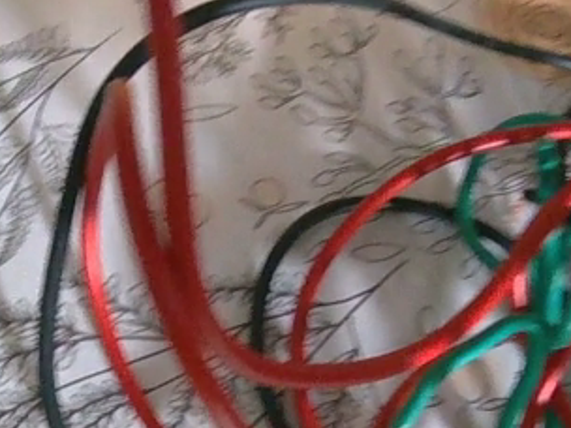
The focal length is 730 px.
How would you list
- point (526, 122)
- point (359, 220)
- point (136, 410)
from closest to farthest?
point (136, 410) → point (359, 220) → point (526, 122)

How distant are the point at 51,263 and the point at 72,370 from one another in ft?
0.070

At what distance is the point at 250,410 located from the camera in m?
0.132

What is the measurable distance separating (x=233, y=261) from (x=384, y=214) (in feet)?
0.112

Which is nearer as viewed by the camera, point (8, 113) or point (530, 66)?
point (8, 113)

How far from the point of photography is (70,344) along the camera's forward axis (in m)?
0.131

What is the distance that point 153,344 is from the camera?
13.4 cm

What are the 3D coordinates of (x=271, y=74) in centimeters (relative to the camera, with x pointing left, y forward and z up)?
(0.3, 16.7, 3.1)

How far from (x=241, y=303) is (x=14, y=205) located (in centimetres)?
4.9

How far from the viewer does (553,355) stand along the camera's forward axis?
0.131 metres

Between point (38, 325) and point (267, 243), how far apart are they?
47 mm

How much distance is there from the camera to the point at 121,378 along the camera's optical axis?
0.424 feet

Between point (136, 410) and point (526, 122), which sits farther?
point (526, 122)

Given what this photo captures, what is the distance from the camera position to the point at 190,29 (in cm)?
16.8

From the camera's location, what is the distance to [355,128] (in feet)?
0.540

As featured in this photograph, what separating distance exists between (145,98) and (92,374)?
60 millimetres

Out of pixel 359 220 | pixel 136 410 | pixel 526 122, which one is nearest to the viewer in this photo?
pixel 136 410

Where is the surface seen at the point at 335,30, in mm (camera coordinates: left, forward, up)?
(-11, 176, 42)

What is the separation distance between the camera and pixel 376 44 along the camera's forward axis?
0.177 meters

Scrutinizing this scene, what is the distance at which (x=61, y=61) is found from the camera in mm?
158

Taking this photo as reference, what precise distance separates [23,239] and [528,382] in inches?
3.83

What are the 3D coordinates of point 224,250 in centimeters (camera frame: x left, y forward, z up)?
(1.2, 14.6, -0.7)

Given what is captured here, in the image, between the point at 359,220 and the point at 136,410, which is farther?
the point at 359,220
